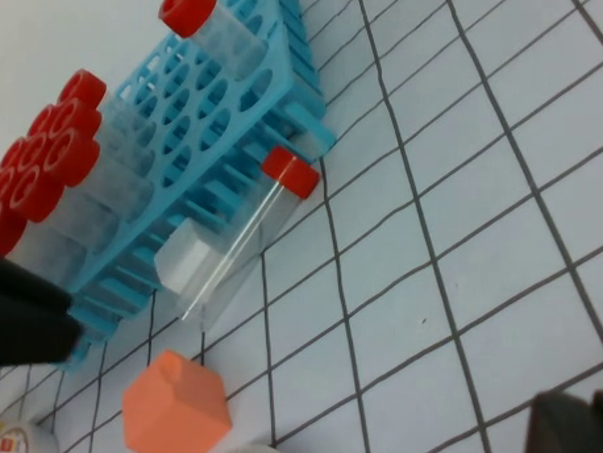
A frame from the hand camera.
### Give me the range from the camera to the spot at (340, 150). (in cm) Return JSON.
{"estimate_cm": 42.2}

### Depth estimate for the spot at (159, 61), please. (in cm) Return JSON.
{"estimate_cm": 55.3}

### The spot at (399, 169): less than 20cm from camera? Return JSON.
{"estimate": false}

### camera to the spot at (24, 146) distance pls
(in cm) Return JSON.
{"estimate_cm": 47.5}

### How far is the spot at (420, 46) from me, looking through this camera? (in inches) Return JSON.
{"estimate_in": 16.4}

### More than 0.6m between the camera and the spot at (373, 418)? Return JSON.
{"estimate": false}

